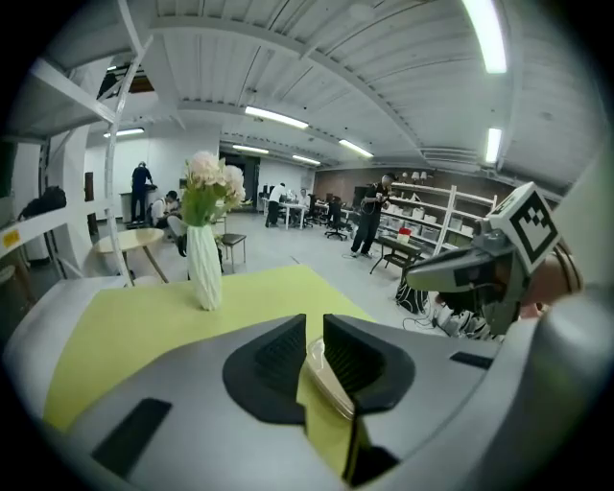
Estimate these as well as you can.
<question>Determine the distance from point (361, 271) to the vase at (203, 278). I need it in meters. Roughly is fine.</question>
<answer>2.36 meters</answer>
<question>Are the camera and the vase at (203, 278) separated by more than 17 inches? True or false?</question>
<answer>false</answer>
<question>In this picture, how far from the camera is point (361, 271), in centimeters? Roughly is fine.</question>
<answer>232 centimeters</answer>
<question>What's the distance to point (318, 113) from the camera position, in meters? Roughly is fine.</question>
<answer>2.41 meters</answer>
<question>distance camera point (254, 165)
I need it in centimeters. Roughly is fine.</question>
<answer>491 centimeters</answer>
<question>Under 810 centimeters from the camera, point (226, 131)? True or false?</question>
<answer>true</answer>
